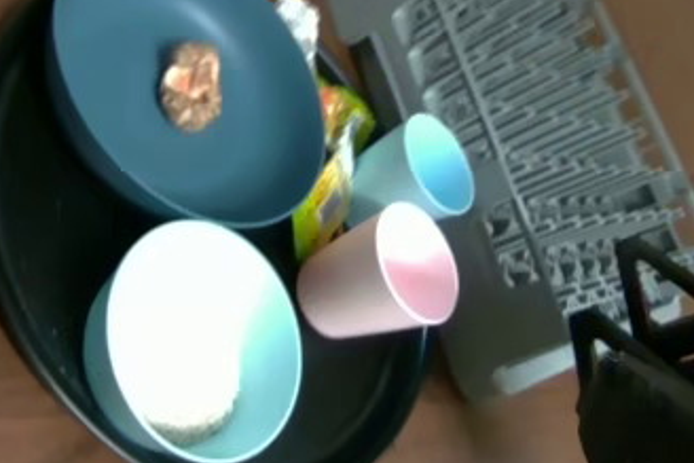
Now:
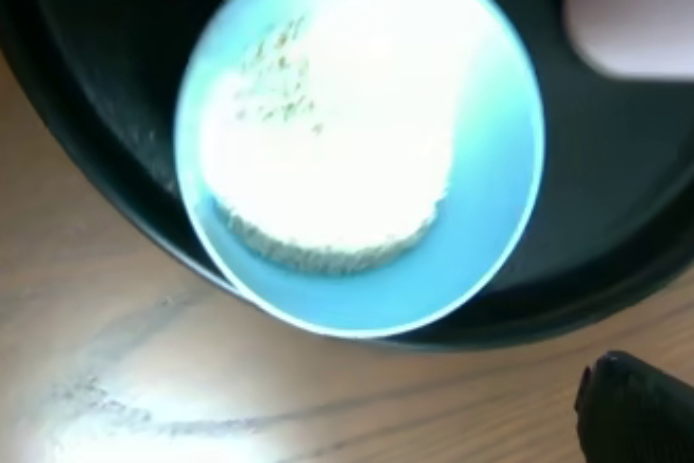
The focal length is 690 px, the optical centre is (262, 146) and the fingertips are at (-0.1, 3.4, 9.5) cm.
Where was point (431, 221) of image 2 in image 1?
[230, 412]
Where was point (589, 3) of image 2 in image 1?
[310, 289]
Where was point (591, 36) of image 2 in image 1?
[312, 310]
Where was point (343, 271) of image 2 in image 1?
[177, 443]
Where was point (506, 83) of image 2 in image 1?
[278, 317]
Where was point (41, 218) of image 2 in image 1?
out of view
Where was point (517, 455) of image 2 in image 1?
out of view
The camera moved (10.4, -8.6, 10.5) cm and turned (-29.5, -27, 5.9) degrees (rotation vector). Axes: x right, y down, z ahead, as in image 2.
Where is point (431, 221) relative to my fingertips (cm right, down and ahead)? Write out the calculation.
Same point in image 1: (230, 412)
Lens distortion: small
Corrected for the turn = (230, 412) rotated by (29.5, 27, -5.9) degrees = (584, 29)
Shift in y = 29 - 221 = -192 px
Pixels from centre = 29 - 146 = -117 px
Depth = (focal length * move down - pixels from centre * move ahead) / shift = (690 * (-8.6) - (-117) * 10.5) / (-192) = (-5934 - (-1228.5)) / (-192) = -4705.5 / (-192) = 24.5 cm
Right of the camera = (x - centre x) * depth / focal length = (431 - 262) * 24.5 / 690 = 6.0 cm
Down from the camera = (y - centre y) * depth / focal length = (221 - 146) * 24.5 / 690 = 2.7 cm
Offset = (right, down, depth) - fingertips = (6.0, 2.7, 24.5) - (-0.1, 3.4, 9.5) = (6.1, -0.7, 15.0) cm
Between the fingers? no
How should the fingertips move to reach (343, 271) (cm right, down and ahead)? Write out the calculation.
Same point in image 1: (177, 443)
Lens distortion: small
Corrected for the turn = (177, 443) rotated by (29.5, 27, -5.9) degrees = (526, 61)
Shift in y = 61 - 271 = -210 px
Pixels from centre = 61 - 146 = -85 px
Depth = (focal length * move down - pixels from centre * move ahead) / shift = (690 * (-8.6) - (-85) * 10.5) / (-210) = (-5934 - (-892.5)) / (-210) = -5041.5 / (-210) = 24.0 cm
Right of the camera = (x - centre x) * depth / focal length = (343 - 262) * 24.0 / 690 = 2.8 cm
Down from the camera = (y - centre y) * depth / focal length = (271 - 146) * 24.0 / 690 = 4.3 cm
Offset = (right, down, depth) - fingertips = (2.8, 4.3, 24.0) - (-0.1, 3.4, 9.5) = (2.9, 0.9, 14.5) cm
Between the fingers? no
